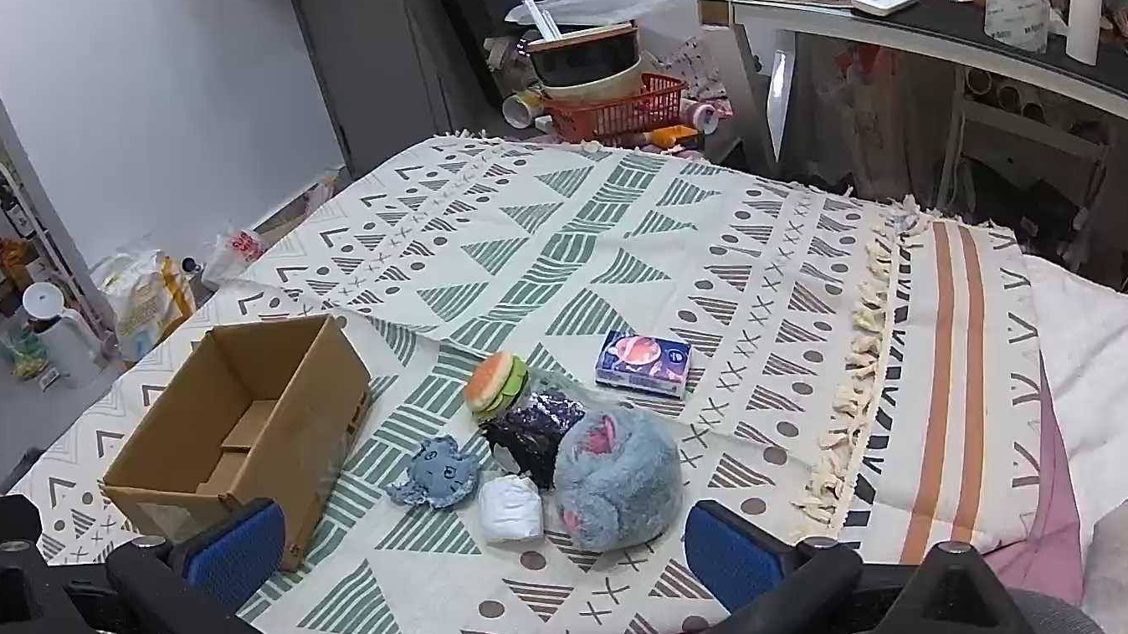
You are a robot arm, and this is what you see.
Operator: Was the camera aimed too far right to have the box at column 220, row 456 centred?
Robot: yes
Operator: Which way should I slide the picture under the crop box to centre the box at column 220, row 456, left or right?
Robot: right
